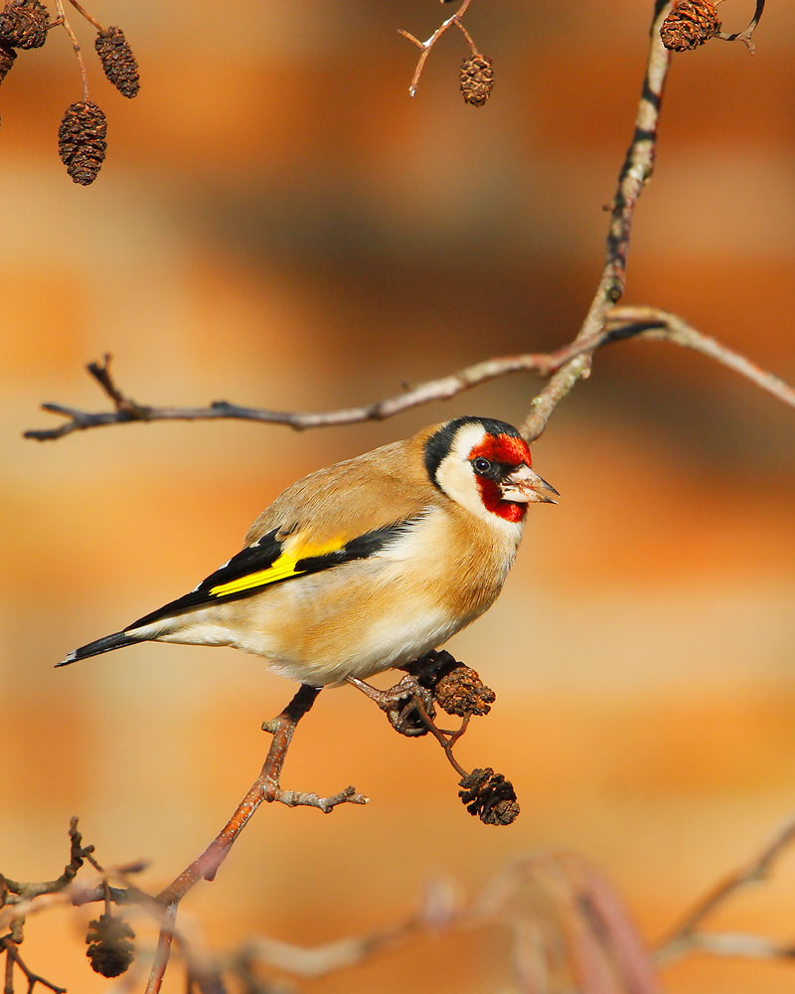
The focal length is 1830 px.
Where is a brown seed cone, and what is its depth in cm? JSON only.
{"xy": [82, 141], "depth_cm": 36.6}
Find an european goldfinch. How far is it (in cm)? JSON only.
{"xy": [364, 557], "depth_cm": 50.5}
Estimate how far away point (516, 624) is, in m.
0.674
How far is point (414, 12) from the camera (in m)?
0.631
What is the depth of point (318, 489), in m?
0.510
